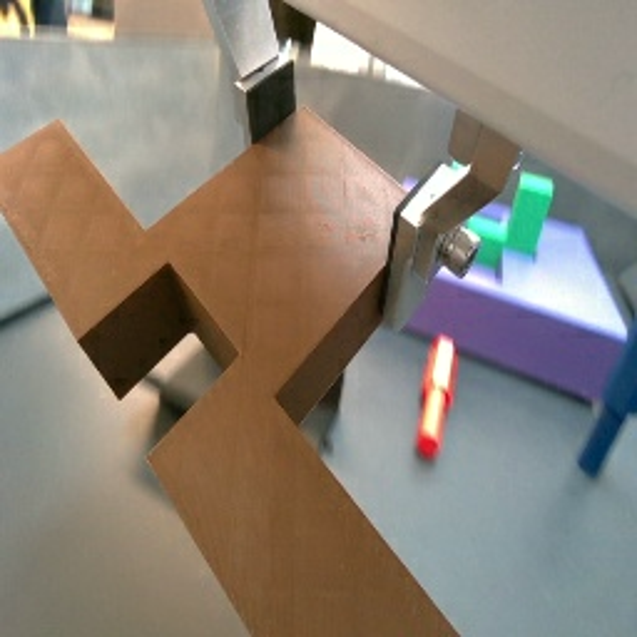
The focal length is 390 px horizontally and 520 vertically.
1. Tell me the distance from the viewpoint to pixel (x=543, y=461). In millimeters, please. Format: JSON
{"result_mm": 284}
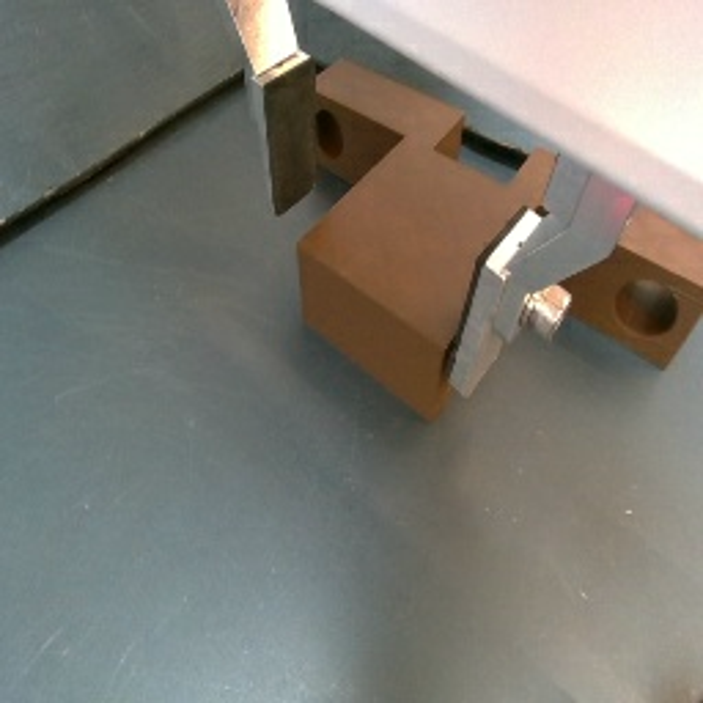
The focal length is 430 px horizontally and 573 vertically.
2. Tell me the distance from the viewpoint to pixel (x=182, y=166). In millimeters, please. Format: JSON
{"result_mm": 231}
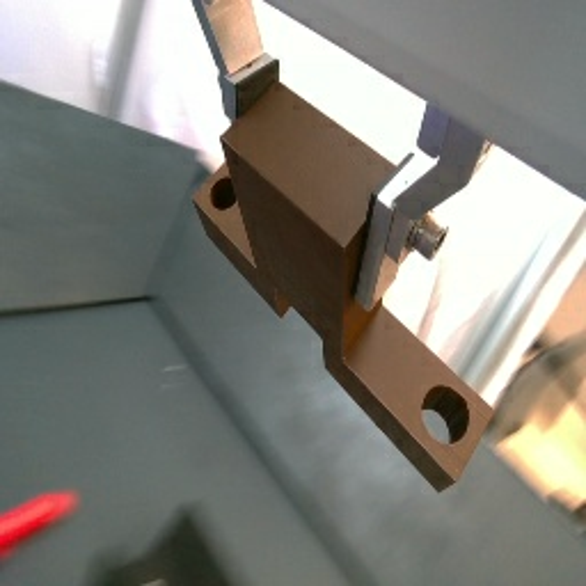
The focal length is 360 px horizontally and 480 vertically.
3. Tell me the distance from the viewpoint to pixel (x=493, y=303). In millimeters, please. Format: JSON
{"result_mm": 493}
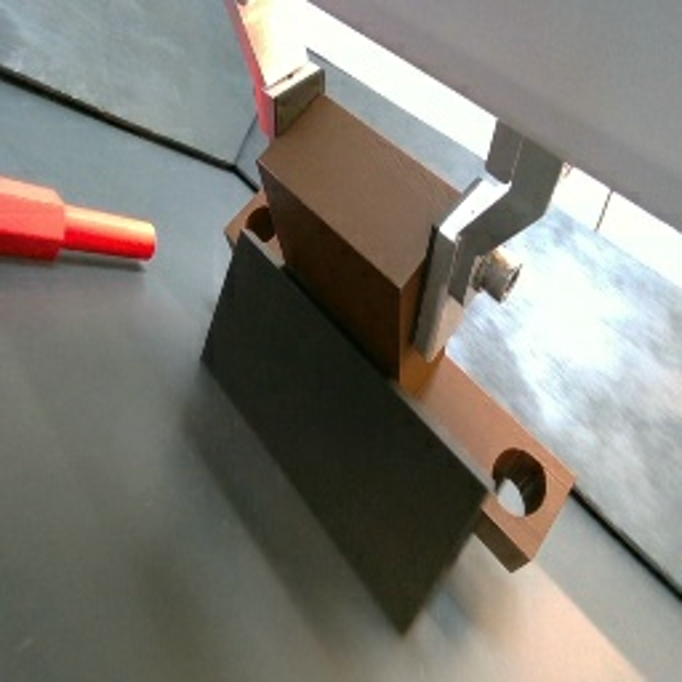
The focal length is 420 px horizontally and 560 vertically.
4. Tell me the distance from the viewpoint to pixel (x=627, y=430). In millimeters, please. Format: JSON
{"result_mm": 322}
